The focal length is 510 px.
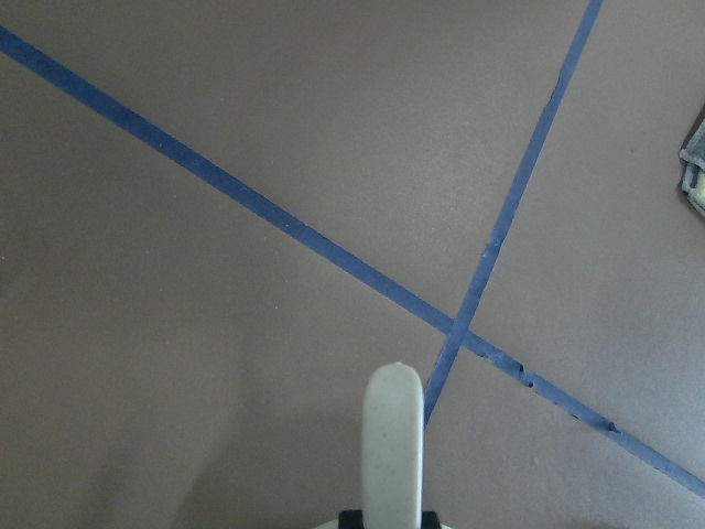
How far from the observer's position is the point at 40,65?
0.743 ft

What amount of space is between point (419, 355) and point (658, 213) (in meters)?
0.220

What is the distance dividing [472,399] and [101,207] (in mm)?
215

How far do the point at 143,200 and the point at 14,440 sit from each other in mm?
113

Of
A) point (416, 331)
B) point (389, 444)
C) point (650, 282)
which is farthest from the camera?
point (650, 282)

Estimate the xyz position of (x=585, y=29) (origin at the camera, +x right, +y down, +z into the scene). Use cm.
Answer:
(16.4, -16.8, 36.1)

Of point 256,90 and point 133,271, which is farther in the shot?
point 256,90

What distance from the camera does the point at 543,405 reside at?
0.308 meters

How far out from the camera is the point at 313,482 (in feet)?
0.818

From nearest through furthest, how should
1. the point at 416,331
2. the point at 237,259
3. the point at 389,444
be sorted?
1. the point at 389,444
2. the point at 237,259
3. the point at 416,331

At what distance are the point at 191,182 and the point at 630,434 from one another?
0.309 m

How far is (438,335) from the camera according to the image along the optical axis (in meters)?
0.286

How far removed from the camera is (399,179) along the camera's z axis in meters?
0.289

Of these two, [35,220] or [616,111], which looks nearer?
[35,220]

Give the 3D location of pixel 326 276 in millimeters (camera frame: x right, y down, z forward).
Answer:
(-14, 4, 265)

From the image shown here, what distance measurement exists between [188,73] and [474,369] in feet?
0.716

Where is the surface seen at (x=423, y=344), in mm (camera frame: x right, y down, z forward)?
(39, 42, 282)

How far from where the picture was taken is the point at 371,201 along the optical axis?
28.1 cm

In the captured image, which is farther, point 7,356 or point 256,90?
point 256,90

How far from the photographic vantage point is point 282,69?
27.1 centimetres

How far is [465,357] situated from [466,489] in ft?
0.235

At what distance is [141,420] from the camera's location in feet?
0.737

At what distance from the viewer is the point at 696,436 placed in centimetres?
35.4
